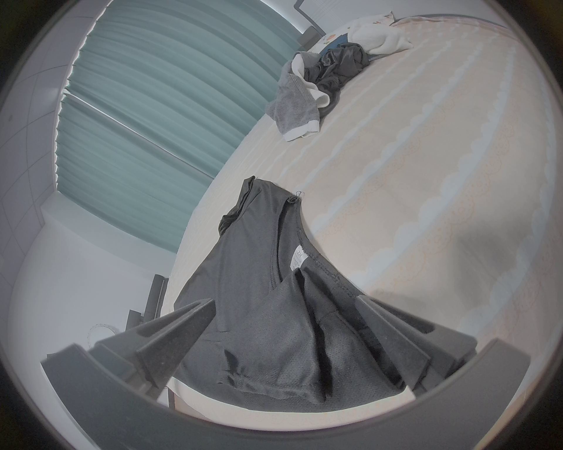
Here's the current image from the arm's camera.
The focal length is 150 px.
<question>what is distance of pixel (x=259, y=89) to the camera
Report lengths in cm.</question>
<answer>111.2 cm or so.</answer>
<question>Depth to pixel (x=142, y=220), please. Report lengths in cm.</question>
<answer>170.8 cm.</answer>
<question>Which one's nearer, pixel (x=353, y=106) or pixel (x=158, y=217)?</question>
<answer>Should be pixel (x=353, y=106).</answer>
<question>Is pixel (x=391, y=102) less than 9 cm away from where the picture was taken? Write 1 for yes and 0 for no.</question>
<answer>0</answer>
